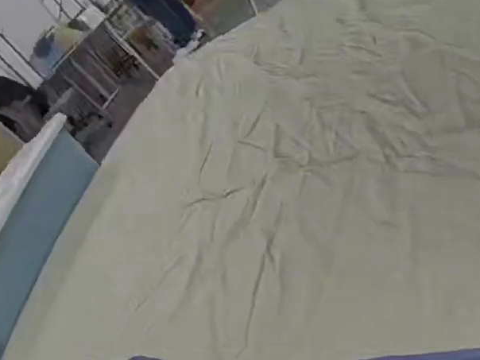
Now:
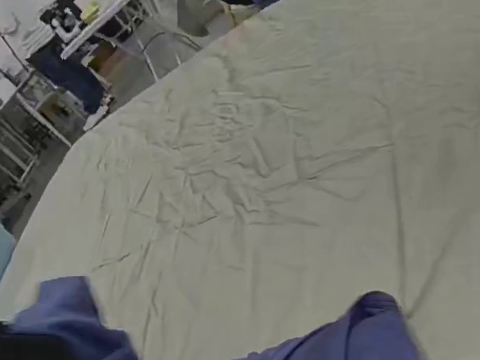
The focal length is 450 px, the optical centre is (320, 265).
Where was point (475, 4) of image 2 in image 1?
out of view
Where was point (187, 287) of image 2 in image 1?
[316, 237]
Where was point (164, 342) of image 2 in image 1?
[282, 299]
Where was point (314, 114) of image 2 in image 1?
[479, 52]
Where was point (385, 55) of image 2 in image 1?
out of view
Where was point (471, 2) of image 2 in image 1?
out of view
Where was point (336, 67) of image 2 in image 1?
out of view
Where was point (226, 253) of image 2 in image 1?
[370, 202]
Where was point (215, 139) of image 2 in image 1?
[348, 70]
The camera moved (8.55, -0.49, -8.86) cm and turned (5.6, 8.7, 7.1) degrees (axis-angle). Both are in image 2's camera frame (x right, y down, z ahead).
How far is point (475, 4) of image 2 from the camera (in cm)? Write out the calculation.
In image 1: out of view, so can't triangulate
Depth ~ 53.3 cm
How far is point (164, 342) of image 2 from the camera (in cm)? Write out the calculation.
In image 1: (282, 299)
Lens distortion: too large to triangulate
Depth ~ 47.5 cm
